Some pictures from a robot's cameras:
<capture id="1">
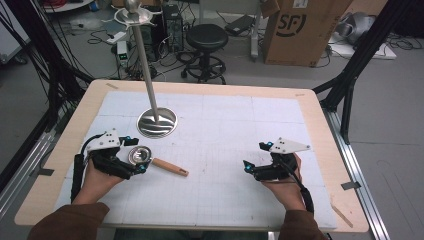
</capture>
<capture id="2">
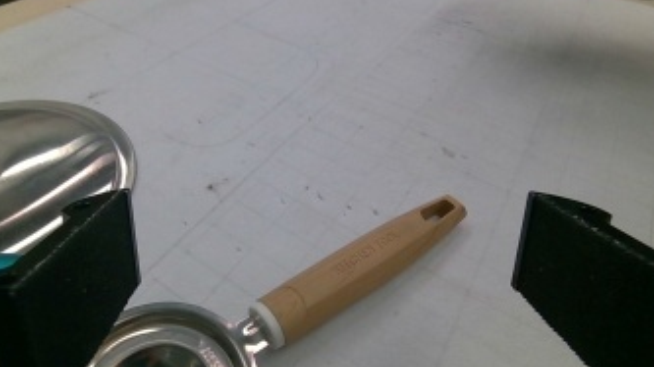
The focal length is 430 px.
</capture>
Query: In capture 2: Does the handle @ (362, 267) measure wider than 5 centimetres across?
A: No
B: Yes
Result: A
